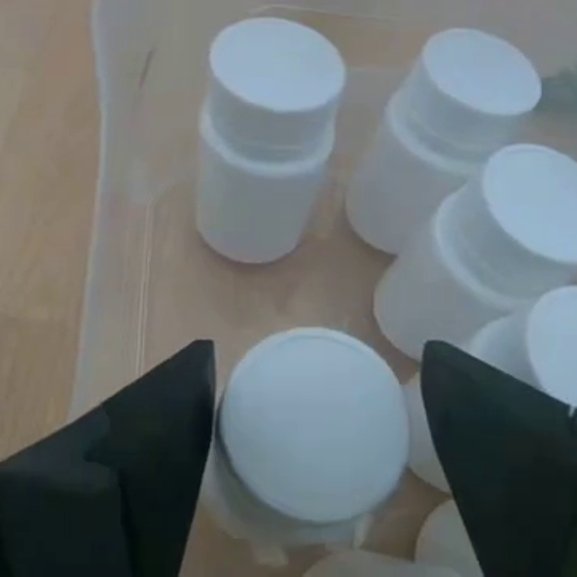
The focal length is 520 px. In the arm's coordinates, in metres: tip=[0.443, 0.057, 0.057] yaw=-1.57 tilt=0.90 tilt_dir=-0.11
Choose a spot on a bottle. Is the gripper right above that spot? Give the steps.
Bottle: pixel (276, 63)
Spot straight below the gripper: (324, 376)
Error right in the picture ≈ -0.012 m
Error up in the picture ≈ 0.079 m
Picture right, in the arm's axes = (cos(yaw), sin(yaw)) = (cos(-1.57), sin(-1.57)) = (0.001, -1.000)
Picture up, in the arm's axes = (-sin(yaw), cos(yaw)) = (1.000, 0.001)
Move = error right × picture right + error up × picture up = -0.012 × (0.001, -1.000) + 0.079 × (1.000, 0.001) = (0.079, 0.012) m
Target = tip + move = (0.443, 0.057) + (0.079, 0.012) = (0.522, 0.069) m
Distance to move = √(0.079² + 0.012²) = 0.080 m
Lined up (within 0.02 m)? 0.080 ≥ 0.02, so no
